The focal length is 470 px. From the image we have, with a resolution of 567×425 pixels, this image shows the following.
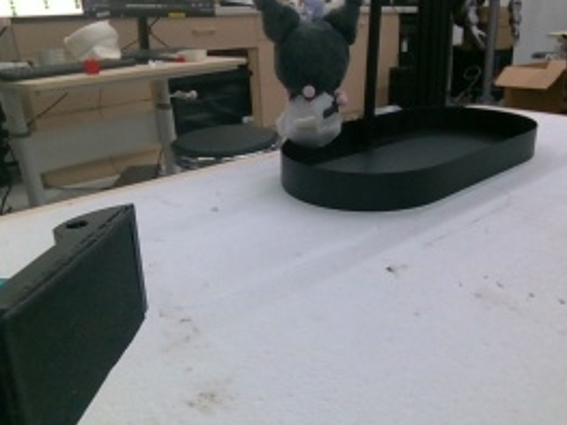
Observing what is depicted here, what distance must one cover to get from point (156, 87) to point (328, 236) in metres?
1.848

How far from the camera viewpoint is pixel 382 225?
0.313m

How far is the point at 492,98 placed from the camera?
324.3 centimetres

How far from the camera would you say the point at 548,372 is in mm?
178

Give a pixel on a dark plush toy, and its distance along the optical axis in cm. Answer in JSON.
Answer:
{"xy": [313, 63], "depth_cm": 36.5}

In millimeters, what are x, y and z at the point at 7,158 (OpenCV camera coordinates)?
(-1381, -273, 2433)

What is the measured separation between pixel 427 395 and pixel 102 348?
0.131 meters

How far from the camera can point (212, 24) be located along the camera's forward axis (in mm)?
2491

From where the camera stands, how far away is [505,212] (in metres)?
0.322

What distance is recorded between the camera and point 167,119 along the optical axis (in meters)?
2.002

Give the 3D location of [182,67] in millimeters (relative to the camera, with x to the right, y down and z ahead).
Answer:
(-317, -457, 1488)

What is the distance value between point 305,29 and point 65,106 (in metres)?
2.211

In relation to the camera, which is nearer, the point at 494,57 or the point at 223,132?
the point at 223,132

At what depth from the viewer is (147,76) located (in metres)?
1.445

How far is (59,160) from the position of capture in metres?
1.741

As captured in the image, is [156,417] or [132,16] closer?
[156,417]

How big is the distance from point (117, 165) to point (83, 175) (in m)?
0.170

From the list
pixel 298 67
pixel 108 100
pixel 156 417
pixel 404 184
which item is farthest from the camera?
pixel 108 100
